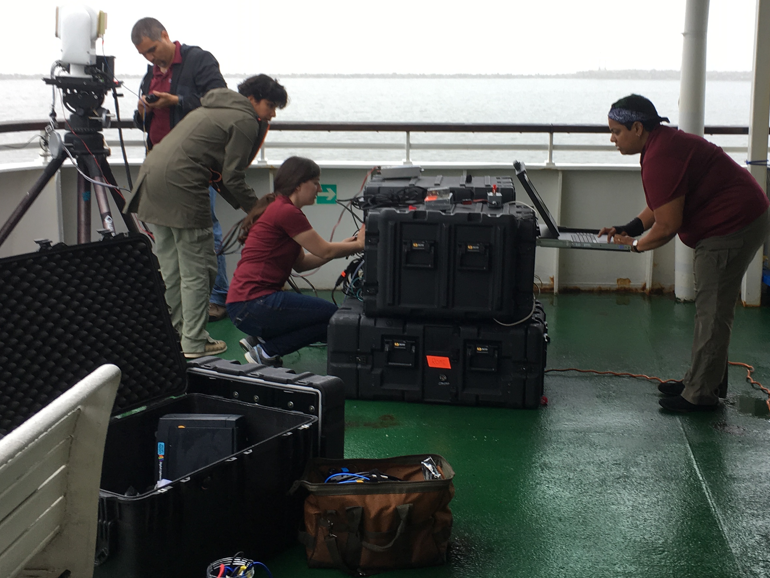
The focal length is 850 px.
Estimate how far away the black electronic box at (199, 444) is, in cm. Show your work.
Opposite edges: (156, 446), (241, 446)
Real span: about 28.0 cm
Span in the image = 241 - 156 = 85 px
Depth = focal length * real span / span in the image = 850 * 28.0 / 85 = 280.0 cm
